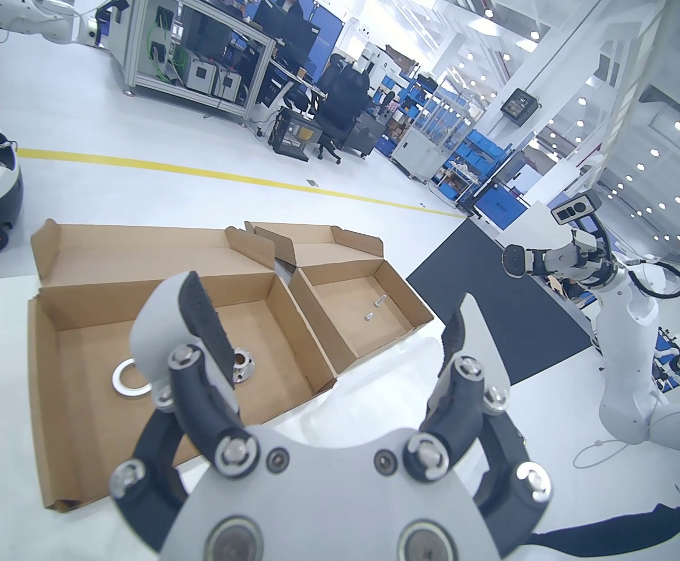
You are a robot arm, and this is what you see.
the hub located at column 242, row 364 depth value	0.37 meters
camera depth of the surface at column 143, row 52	1.95 meters
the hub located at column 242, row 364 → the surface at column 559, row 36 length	7.30 meters
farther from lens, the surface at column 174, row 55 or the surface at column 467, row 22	the surface at column 467, row 22
